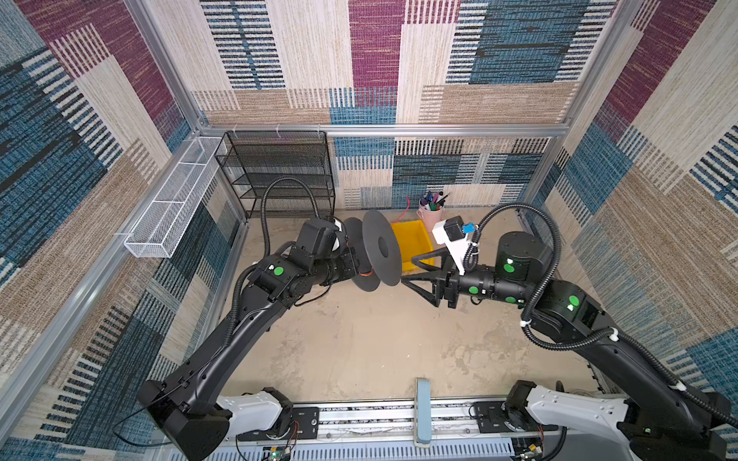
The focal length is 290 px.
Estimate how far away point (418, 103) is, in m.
0.93
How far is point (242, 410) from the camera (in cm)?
51.2
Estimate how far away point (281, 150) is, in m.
1.05
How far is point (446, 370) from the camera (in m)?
0.83
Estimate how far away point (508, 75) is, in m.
0.87
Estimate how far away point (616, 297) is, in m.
0.80
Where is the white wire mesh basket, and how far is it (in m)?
(158, 232), 0.715 m
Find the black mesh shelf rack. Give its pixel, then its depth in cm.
(278, 171), 112.2 cm
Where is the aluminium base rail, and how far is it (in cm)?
(380, 430), 73.6 cm
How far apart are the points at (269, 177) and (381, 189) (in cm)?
44.7
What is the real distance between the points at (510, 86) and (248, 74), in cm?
78.2
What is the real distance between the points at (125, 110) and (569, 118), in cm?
125.1
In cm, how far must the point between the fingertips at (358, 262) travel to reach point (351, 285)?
6.2
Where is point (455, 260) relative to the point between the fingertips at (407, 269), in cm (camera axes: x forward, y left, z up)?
-7.4, -7.1, 2.2
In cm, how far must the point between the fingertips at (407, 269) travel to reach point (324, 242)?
16.6
